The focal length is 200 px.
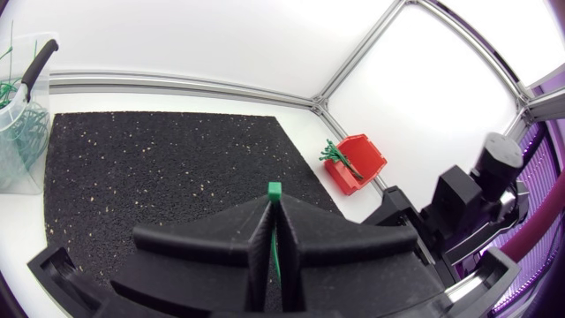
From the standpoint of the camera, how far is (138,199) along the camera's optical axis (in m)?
0.236

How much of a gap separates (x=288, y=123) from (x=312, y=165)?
182 mm

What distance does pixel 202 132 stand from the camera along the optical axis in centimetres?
40.7

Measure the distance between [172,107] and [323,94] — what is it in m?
0.685

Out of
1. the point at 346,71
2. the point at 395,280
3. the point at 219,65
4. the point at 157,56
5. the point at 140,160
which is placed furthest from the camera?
the point at 346,71

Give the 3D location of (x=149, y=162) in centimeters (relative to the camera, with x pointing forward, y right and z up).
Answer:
(28.7, -20.7, -3.1)

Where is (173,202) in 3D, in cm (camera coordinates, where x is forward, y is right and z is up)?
(26.9, -15.4, -8.9)

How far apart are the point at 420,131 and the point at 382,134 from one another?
0.170 m

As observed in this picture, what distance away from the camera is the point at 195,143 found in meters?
0.376

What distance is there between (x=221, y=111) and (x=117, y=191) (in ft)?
1.135

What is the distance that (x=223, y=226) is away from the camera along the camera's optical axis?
5.3cm

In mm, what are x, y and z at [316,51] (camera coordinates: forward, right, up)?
(678, 157, 344)

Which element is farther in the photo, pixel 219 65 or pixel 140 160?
pixel 219 65

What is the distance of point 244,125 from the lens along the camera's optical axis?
51.2 centimetres

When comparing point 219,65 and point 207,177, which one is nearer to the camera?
point 207,177

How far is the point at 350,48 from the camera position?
757 millimetres

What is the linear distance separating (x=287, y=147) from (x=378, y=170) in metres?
0.288

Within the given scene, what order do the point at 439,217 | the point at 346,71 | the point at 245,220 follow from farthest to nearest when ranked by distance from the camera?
the point at 346,71
the point at 439,217
the point at 245,220

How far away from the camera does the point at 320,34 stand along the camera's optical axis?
61.5 cm

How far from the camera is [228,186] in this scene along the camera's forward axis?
1.158ft

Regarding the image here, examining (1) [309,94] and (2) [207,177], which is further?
(1) [309,94]

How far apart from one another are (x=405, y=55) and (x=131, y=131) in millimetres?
942

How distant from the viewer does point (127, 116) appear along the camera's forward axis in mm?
312
